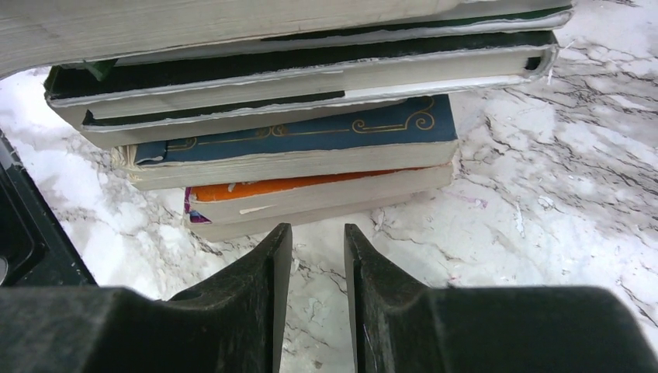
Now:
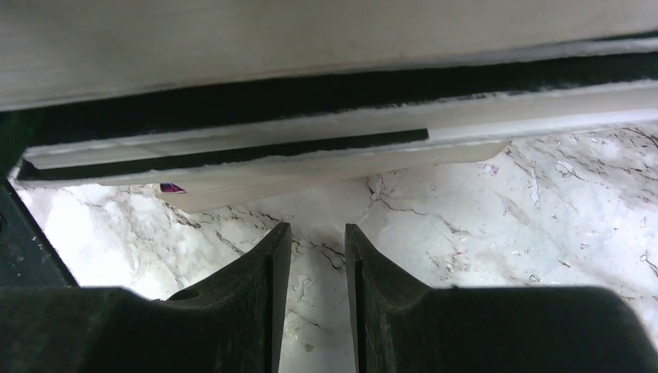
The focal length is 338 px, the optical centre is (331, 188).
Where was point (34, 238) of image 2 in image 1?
[73, 264]
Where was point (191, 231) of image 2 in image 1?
[213, 258]
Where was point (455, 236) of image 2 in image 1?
[449, 263]
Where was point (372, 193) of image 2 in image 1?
[375, 224]
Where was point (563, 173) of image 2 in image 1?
[545, 207]
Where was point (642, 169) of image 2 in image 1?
[614, 202]
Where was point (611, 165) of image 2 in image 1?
[586, 199]
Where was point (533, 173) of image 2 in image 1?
[518, 207]
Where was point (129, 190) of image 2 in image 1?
[159, 221]
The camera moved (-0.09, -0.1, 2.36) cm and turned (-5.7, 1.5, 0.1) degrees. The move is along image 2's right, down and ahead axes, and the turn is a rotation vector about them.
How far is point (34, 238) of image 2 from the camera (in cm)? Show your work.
Same point in image 1: (73, 264)
Lens distortion: small
Without the rotation = (73, 264) rotated by (5.7, -1.5, -0.1) degrees = (64, 231)
Shift in x = 64 - 34 = 30 px
Pixels from centre = 64 - 331 = -267 px
Depth = (focal length * move right - pixels from centre * move ahead) / shift = (338 * (-0.09) - (-267) * 2.36) / 30 = (-30.42 - (-630.12)) / 30 = 599.7 / 30 = 20.0 cm
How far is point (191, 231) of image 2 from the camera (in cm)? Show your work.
Same point in image 1: (213, 258)
Lens distortion: small
Without the rotation = (213, 258) rotated by (5.7, -1.5, -0.1) degrees = (205, 224)
Shift in x = 205 - 191 = 14 px
Pixels from centre = 205 - 331 = -126 px
Depth = (focal length * move right - pixels from centre * move ahead) / shift = (338 * (-0.09) - (-126) * 2.36) / 14 = (-30.42 - (-297.36)) / 14 = 266.94 / 14 = 19.1 cm
